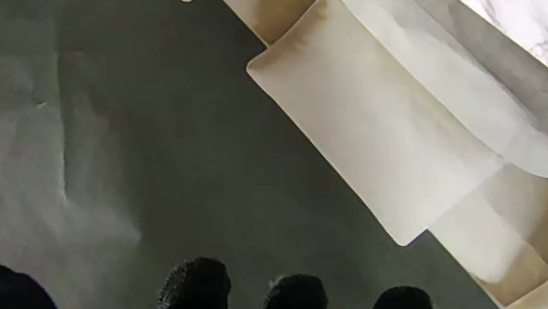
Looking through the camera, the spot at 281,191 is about 26.3 inches away.
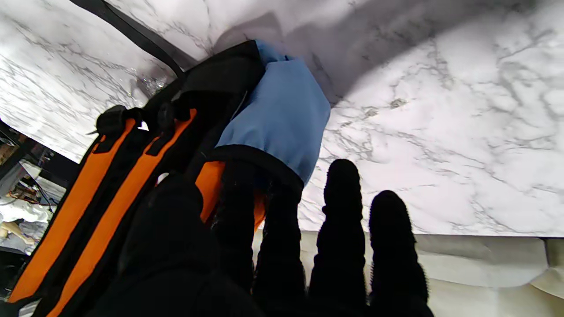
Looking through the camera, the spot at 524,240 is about 18.5 inches away.
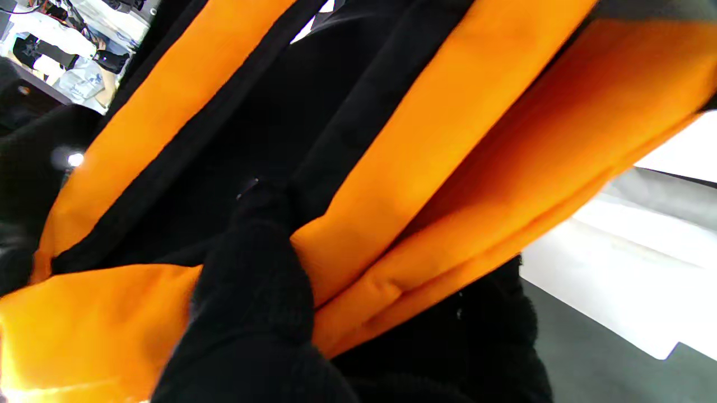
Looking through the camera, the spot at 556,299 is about 20.4 inches away.
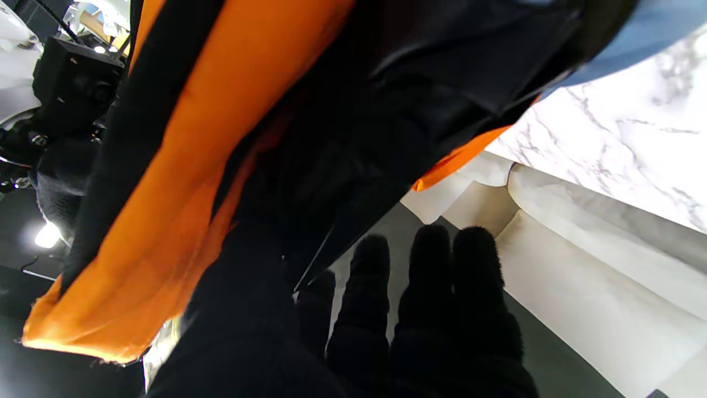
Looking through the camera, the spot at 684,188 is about 9.8 inches away.
